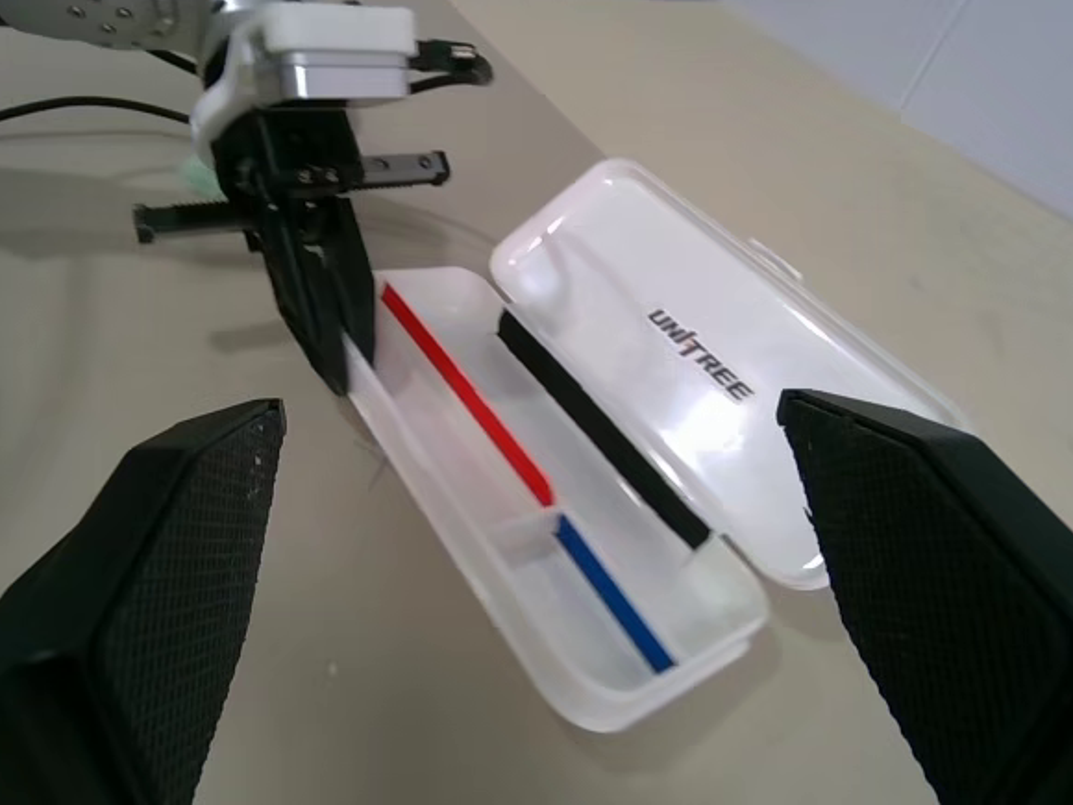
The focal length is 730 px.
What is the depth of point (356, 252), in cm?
27.8
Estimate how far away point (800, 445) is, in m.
0.098
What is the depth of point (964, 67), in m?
0.644
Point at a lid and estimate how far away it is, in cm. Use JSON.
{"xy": [685, 332], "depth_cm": 27.6}
